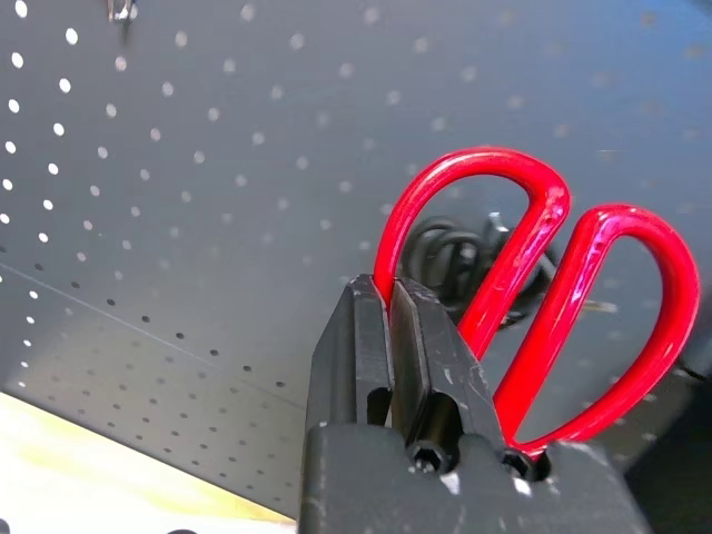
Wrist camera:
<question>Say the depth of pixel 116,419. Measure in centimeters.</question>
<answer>32.9 cm</answer>
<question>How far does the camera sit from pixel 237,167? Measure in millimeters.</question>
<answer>216 mm</answer>
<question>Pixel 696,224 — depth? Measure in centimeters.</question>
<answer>19.8 cm</answer>
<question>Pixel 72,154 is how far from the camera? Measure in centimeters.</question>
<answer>22.5 cm</answer>
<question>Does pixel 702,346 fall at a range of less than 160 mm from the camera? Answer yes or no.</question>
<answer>No</answer>
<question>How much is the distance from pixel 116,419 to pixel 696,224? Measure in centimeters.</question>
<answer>38.3 cm</answer>
